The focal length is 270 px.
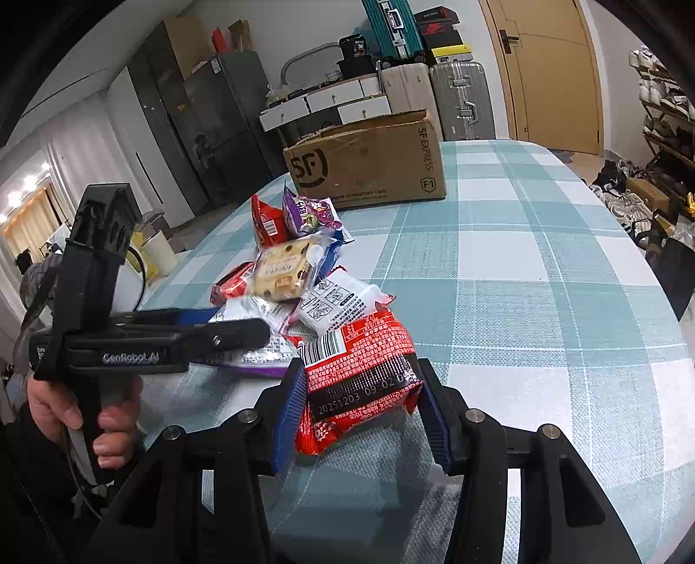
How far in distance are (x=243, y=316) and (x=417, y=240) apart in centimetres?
17.3

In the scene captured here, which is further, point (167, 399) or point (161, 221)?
point (161, 221)

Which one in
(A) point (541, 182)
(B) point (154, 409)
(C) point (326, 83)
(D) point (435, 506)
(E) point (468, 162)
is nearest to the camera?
(D) point (435, 506)

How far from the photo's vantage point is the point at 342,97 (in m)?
1.405

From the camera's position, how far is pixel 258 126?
1698 mm

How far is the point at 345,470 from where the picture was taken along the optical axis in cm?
12.1

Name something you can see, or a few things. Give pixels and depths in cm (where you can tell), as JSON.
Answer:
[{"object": "wooden door", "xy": [552, 69]}, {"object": "cardboard box", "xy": [369, 158], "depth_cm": 28.2}, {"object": "check-clothed worktop", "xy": [543, 277], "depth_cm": 17.3}]

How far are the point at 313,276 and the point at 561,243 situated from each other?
0.224 meters

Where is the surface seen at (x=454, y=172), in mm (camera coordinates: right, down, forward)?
(145, -198, 361)

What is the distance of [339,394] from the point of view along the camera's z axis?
10.0 centimetres

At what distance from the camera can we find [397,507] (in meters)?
0.100

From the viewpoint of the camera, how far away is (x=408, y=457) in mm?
118

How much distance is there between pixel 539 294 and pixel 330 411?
163mm

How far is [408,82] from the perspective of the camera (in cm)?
121.6

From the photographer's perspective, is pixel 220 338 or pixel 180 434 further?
pixel 220 338

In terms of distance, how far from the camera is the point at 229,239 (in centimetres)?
42.9

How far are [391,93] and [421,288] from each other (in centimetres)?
171.6

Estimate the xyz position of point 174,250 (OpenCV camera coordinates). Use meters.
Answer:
(-1.328, -0.357, 1.552)
